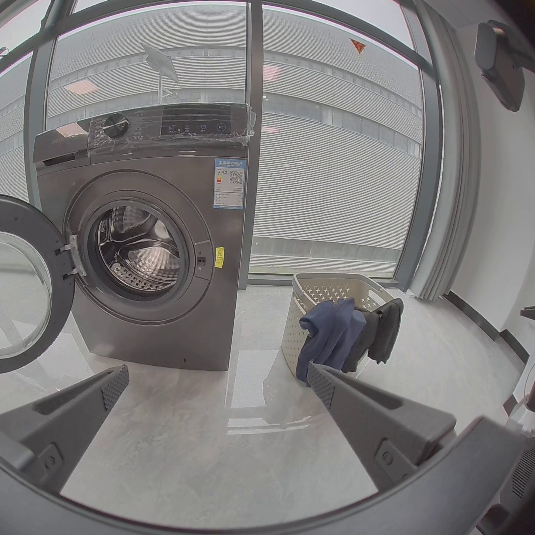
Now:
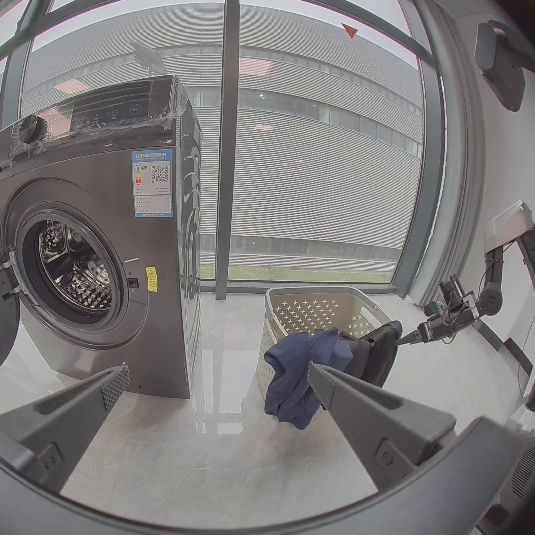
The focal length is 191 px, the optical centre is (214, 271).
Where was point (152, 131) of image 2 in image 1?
[231, 145]
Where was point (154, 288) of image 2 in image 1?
[220, 265]
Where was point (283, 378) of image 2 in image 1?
[315, 338]
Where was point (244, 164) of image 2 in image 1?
[264, 169]
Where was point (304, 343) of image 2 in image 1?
[331, 308]
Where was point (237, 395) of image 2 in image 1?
[267, 368]
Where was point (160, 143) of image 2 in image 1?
[237, 155]
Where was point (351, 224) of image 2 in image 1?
[356, 223]
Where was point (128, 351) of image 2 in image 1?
[182, 325]
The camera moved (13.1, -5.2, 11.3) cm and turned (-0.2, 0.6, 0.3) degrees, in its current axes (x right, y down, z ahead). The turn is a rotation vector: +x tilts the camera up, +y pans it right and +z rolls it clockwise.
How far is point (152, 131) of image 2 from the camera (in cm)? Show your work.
Same point in image 1: (231, 145)
Lens distortion: too large to triangulate
Estimated depth ≈ 24.8 cm
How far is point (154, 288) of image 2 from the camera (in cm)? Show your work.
Same point in image 1: (220, 265)
Lens distortion: small
Without the rotation = (220, 265) rotated by (0.2, -0.6, -0.3) degrees = (218, 264)
Disparity in x = 218 - 154 = 64 px
Pixels from centre = 218 - 214 = 4 px
Depth = (focal length · move right - pixels from centre · move ahead) / disparity = (191 · 13.1 - 4 · 11.3) / 64 = (2502.1 - 45.2) / 64 = 2456.9 / 64 = 38.4 cm
